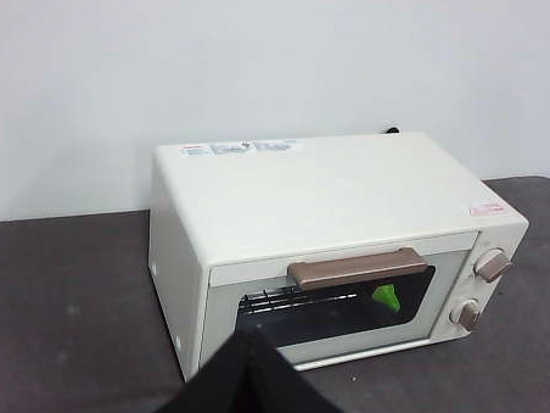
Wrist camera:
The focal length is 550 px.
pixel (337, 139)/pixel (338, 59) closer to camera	Pixel (337, 139).
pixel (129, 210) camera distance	86.5 centimetres.
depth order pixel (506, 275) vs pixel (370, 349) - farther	Pixel (506, 275).
